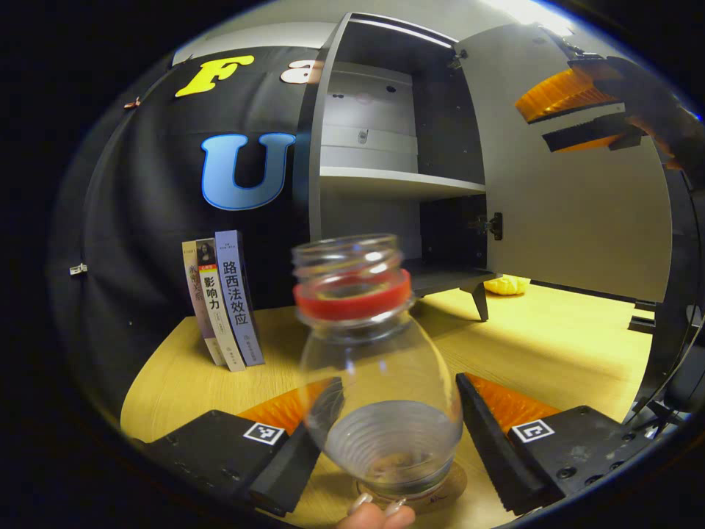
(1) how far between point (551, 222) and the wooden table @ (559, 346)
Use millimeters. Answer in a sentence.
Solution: A string stretched from point (551, 222) to the wooden table @ (559, 346) would measure 283 mm.
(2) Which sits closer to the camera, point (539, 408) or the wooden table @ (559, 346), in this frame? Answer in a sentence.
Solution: Of the wooden table @ (559, 346) and point (539, 408), the one nearer the lens is point (539, 408).
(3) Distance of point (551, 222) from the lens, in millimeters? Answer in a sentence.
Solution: The depth of point (551, 222) is 282 mm.
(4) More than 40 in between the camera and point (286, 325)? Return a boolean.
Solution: false
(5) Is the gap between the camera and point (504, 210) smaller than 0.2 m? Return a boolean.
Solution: false
